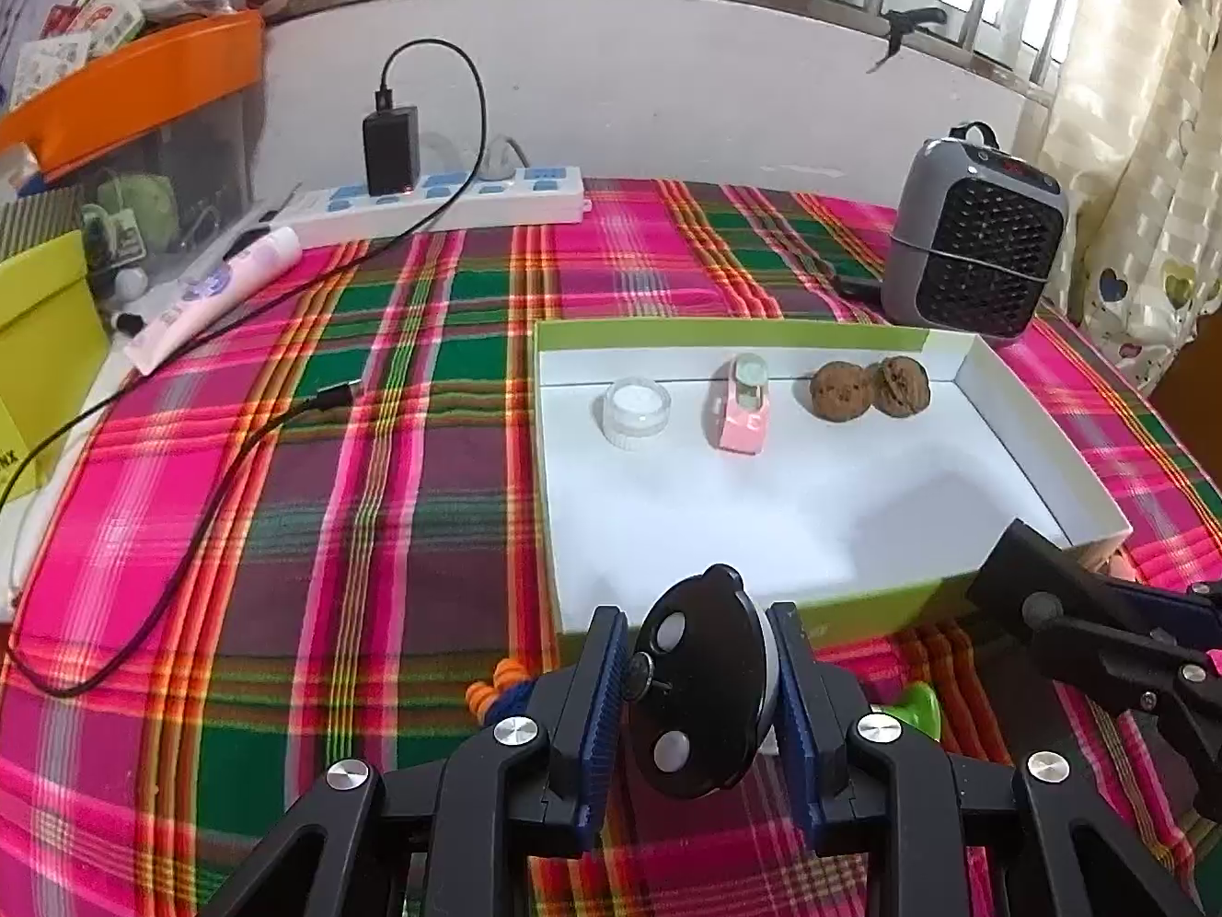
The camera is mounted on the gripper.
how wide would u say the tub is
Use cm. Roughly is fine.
3
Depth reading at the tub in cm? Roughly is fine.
22
